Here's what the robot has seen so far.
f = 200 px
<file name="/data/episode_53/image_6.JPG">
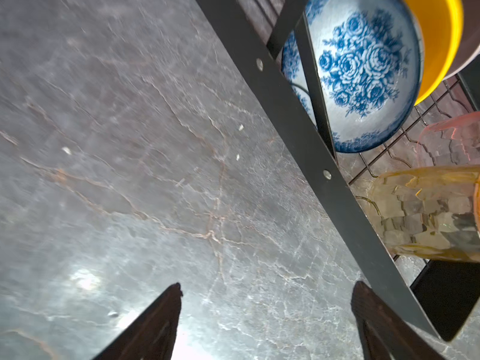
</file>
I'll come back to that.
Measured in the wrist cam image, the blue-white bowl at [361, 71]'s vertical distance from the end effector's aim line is 0.087 metres up.
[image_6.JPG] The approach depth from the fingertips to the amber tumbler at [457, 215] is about 0.054 metres.
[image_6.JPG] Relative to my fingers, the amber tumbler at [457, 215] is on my right.
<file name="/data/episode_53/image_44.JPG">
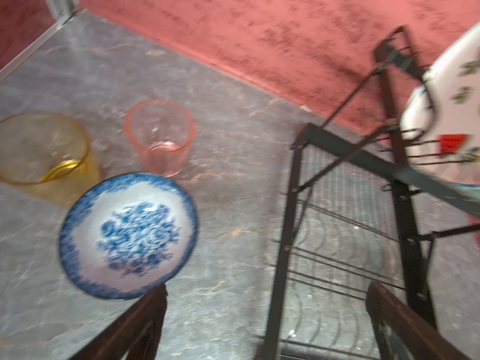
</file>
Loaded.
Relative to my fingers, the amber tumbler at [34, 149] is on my left.
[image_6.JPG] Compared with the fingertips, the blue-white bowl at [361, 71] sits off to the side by 0.090 metres right.
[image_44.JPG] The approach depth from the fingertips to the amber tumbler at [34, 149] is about 0.175 metres.
